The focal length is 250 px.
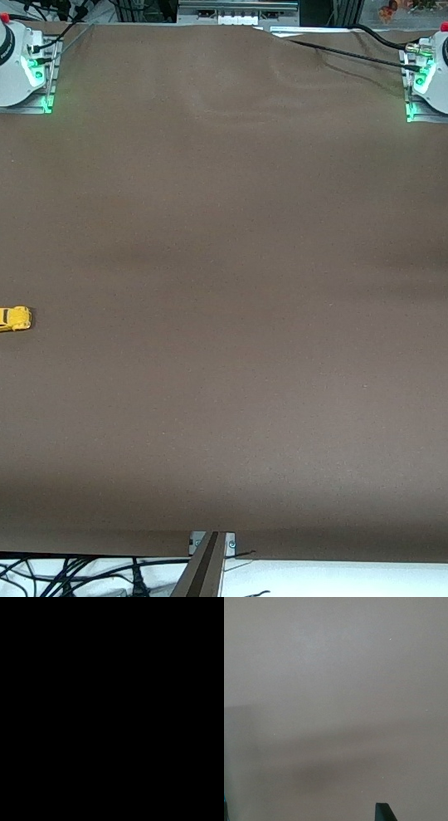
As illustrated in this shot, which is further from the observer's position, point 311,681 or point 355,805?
point 355,805

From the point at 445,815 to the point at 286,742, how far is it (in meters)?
0.413

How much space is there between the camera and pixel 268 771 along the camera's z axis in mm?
568

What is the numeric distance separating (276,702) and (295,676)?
0.236ft

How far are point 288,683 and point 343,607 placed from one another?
0.657 ft

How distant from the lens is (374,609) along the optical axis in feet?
1.759

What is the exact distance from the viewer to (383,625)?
0.541m

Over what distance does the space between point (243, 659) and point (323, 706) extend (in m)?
0.203

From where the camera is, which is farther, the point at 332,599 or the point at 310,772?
the point at 310,772

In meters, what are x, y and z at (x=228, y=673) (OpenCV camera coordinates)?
(-0.238, -0.078, 0.536)

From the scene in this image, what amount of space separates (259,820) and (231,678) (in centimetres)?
34.2

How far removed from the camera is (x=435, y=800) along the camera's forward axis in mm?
597

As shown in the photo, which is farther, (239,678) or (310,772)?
(310,772)

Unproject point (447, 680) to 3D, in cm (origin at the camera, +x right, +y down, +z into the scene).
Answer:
(24.1, -6.3, 56.2)

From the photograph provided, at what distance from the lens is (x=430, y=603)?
54.0 centimetres

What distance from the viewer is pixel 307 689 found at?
0.549 meters

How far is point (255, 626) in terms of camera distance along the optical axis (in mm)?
527

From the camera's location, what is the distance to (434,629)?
0.548m

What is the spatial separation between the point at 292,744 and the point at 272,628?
259mm

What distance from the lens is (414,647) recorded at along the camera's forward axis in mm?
550

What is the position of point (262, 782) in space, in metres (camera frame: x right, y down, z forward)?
(-0.172, 0.172, 0.571)
